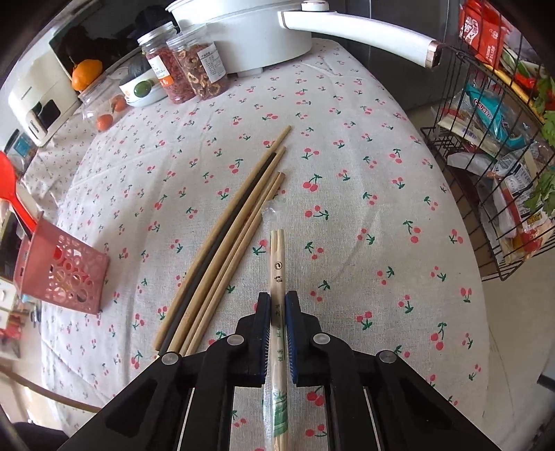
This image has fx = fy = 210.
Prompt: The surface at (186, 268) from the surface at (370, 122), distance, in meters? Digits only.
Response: 0.225

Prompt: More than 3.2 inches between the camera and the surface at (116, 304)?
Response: yes

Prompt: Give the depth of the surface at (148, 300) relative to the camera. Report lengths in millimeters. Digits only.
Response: 153

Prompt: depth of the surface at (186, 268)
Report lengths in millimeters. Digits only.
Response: 158

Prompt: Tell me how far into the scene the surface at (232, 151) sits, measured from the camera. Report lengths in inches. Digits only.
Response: 7.8

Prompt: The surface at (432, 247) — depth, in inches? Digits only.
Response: 5.0

